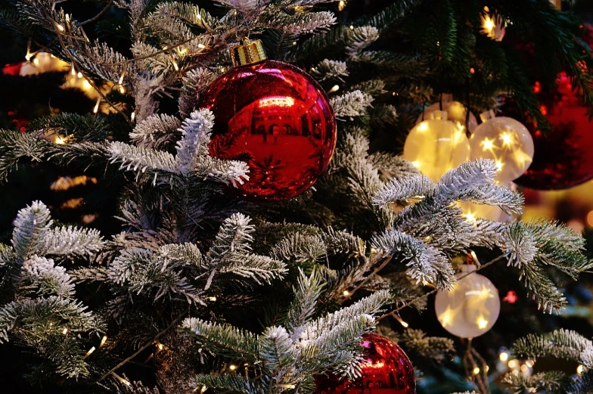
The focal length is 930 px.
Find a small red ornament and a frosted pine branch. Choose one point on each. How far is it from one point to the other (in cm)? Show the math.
Small red ornament: pixel (271, 125), depth: about 50.4 cm
Frosted pine branch: pixel (345, 314), depth: about 51.6 cm
Difference in the image plane: about 11.2 cm
Depth difference = 51.6 - 50.4 = 1.2 cm
Straight-line distance = sqrt(difference in the image plane^2 + depth difference^2) = sqrt(11.2^2 + 1.2^2) = 11.3 cm
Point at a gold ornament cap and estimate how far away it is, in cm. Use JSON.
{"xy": [247, 53], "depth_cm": 53.0}
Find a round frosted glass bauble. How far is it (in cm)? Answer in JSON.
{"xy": [503, 145], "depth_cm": 68.8}
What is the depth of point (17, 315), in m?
0.476
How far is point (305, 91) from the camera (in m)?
0.516
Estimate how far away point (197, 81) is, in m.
0.544
